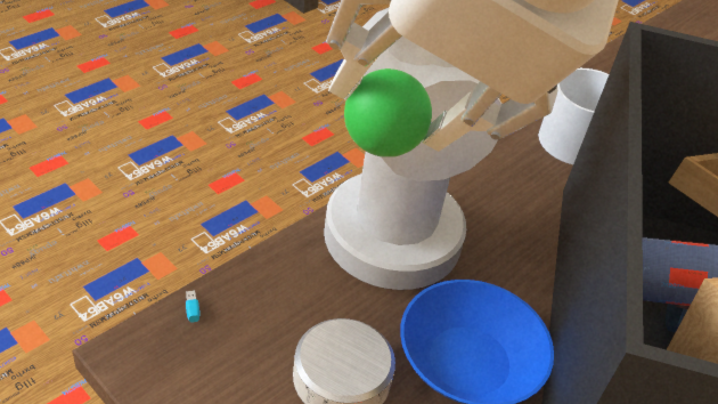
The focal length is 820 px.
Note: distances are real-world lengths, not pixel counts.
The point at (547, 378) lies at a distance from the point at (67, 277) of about 1421mm.
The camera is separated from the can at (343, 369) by 679mm.
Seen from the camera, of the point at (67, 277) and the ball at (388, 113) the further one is the point at (67, 277).
